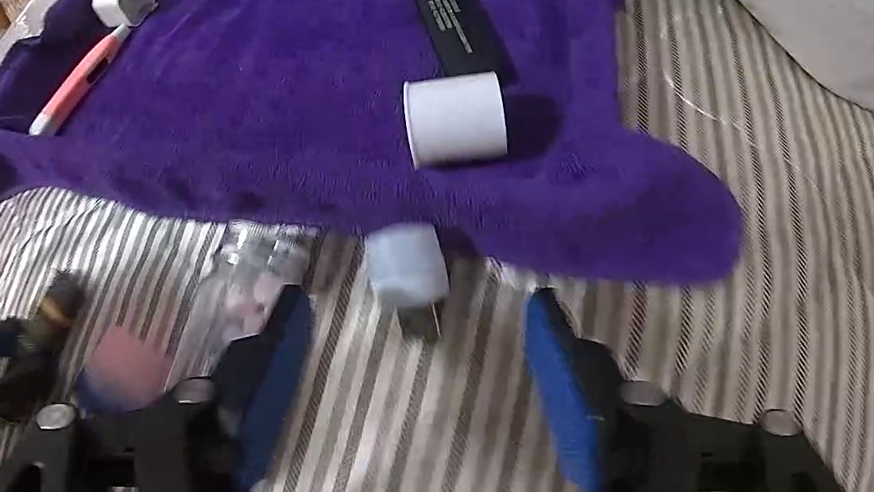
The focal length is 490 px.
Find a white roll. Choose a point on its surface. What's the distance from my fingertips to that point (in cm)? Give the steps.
Where the fingertips would meet: at (422, 308), depth ≈ 12.9 cm
White roll: at (455, 119), depth ≈ 15.4 cm
Forward = object depth − fingertip depth = 15.4 − 12.9 = 2.5 cm
Right of the fingertips ≈ 1.1 cm
Down from the fingertips ≈ -5.3 cm
Straight-line distance = √(forward² + right² + down²) = √(2.5² + 1.1² + (-5.3)²) = 6.0 cm
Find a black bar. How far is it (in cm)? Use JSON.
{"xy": [463, 21], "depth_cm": 19.6}
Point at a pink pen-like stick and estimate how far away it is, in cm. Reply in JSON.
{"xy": [78, 92], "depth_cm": 23.8}
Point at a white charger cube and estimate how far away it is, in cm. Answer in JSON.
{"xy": [123, 2], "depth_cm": 25.1}
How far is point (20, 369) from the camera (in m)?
0.141
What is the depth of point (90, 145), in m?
0.172
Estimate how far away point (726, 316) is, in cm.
13.2
